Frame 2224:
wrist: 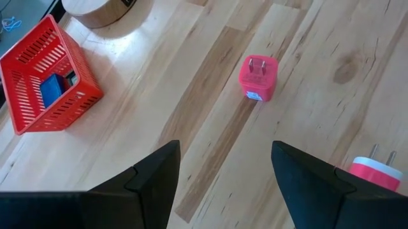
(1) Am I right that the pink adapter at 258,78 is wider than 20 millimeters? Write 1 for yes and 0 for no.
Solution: 1
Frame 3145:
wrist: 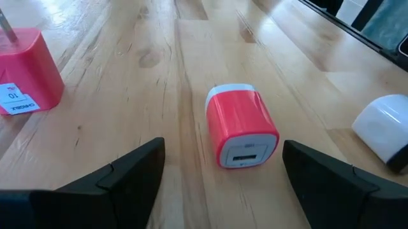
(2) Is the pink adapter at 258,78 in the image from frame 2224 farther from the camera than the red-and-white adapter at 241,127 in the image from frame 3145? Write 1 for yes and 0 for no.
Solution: 1
